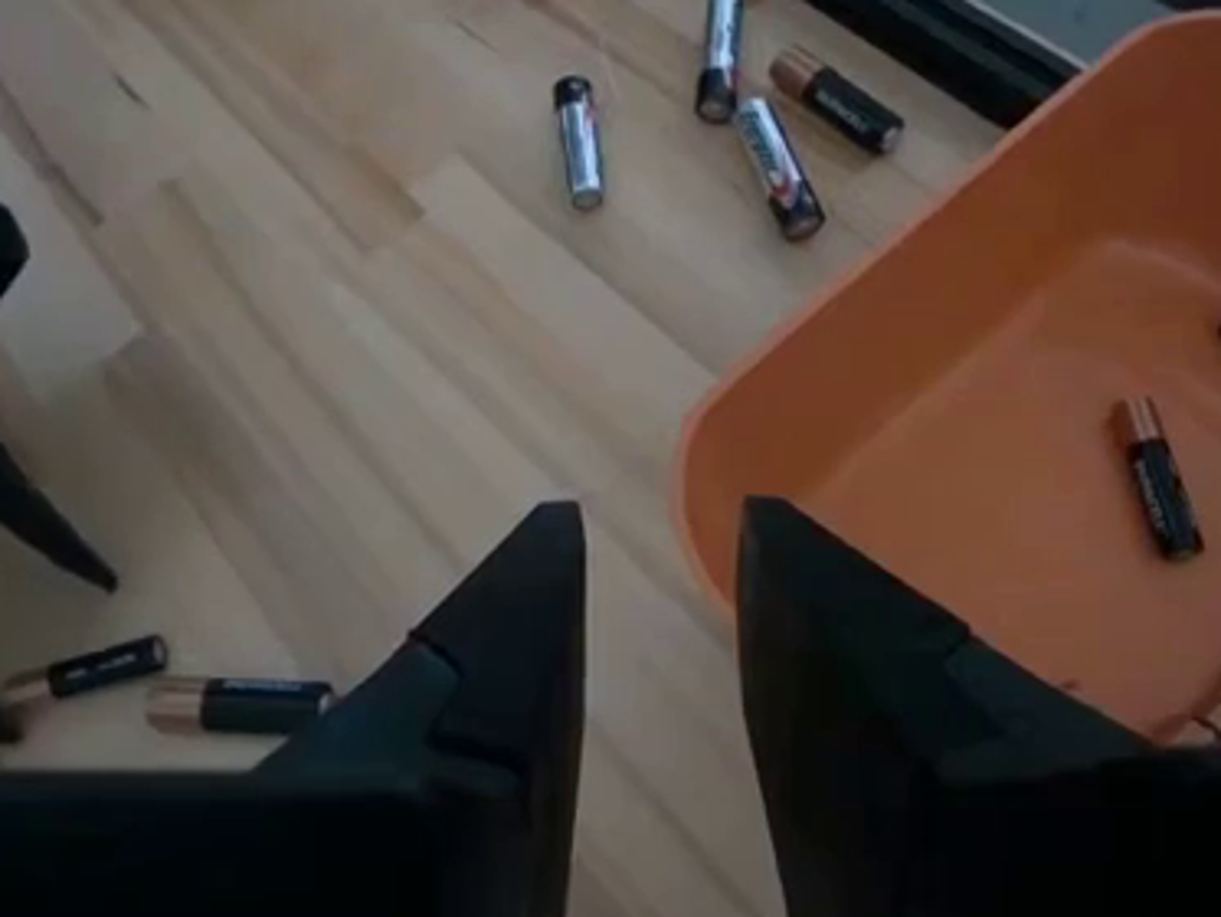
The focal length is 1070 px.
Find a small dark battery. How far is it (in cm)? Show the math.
Position in the image: (1160, 486)
Opposite edges: (1127, 399), (1184, 556)
Apparent size = √((1184 − 1127)² + (556 − 399)²) = 167 px
True size ≈ 4.3 cm
Distance from the camera = focal length × true size ÷ apparent size = 1070 × 4.3 ÷ 167 = 27.6 cm
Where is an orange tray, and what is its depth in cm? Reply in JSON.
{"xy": [1166, 198], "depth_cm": 29.8}
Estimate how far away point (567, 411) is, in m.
0.318
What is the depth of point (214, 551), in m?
0.311
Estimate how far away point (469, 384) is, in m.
0.327
